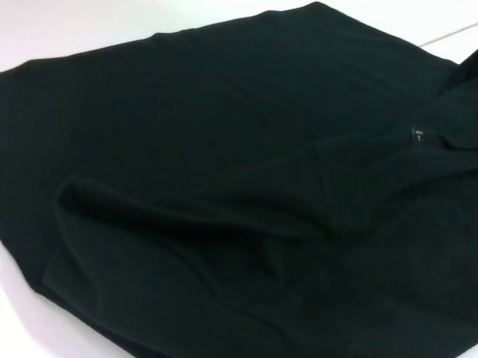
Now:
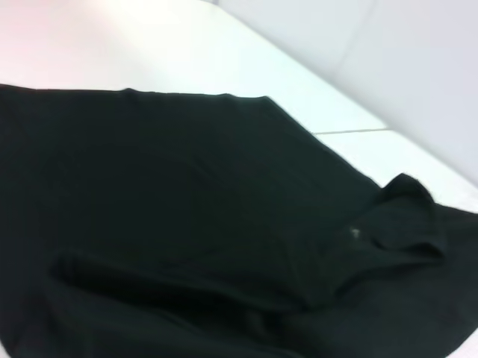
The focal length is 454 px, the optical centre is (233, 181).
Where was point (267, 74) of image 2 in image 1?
out of view
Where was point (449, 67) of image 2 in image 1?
out of view
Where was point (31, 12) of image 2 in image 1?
[86, 14]
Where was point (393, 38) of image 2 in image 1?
out of view
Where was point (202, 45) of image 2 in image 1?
out of view
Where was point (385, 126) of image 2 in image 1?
out of view
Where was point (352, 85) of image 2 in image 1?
out of view
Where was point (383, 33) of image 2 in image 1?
out of view
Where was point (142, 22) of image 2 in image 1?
out of view
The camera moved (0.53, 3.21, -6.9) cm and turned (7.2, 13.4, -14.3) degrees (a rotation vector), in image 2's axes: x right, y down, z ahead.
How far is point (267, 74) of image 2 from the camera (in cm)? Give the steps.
In image 1: out of view, so can't triangulate
Depth by eye: about 87.1 cm
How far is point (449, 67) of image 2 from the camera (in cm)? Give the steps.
In image 1: out of view, so can't triangulate
Depth by eye: about 86.6 cm
